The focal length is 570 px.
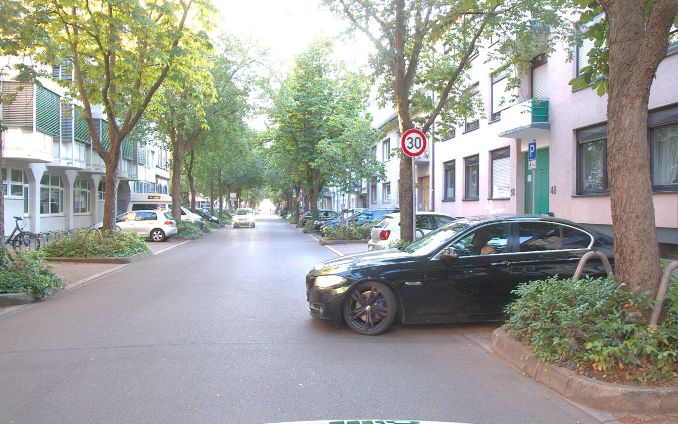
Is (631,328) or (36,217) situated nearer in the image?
(631,328)

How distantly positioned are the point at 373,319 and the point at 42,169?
81.8 ft

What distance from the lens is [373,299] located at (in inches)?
280

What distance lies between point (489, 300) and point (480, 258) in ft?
1.71

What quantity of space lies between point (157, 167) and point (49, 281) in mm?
46563

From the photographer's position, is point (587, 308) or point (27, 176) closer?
point (587, 308)

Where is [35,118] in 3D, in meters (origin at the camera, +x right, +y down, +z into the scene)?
(-12.59, -3.48, 23.19)

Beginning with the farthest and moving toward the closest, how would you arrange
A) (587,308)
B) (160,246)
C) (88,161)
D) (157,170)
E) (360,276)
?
1. (157,170)
2. (88,161)
3. (160,246)
4. (360,276)
5. (587,308)

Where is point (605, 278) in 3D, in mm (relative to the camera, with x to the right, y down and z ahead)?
(2613, 665, 5713)

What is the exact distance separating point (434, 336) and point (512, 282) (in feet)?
4.05

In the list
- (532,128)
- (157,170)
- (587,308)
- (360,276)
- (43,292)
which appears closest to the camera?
(587,308)

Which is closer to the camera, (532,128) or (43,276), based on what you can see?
(43,276)

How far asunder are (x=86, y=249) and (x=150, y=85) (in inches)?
231

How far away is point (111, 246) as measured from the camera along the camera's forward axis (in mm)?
17204

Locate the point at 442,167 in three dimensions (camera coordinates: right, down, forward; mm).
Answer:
(5185, -2085, 30150)

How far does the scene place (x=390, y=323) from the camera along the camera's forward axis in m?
7.01

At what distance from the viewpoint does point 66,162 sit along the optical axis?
92.0 ft

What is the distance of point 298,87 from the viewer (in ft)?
122

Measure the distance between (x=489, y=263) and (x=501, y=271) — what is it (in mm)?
166

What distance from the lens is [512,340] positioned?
19.8 ft

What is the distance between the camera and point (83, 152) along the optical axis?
97.4 feet

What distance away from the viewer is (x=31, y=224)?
26.4 meters

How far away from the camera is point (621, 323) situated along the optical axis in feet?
17.4
